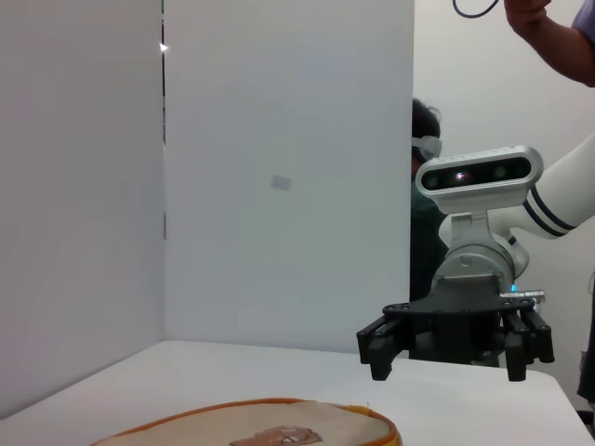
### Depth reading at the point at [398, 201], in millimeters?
About 875 mm.

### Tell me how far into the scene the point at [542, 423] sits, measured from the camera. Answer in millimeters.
That's 607 mm.

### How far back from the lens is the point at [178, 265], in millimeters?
I'd say 966 mm.

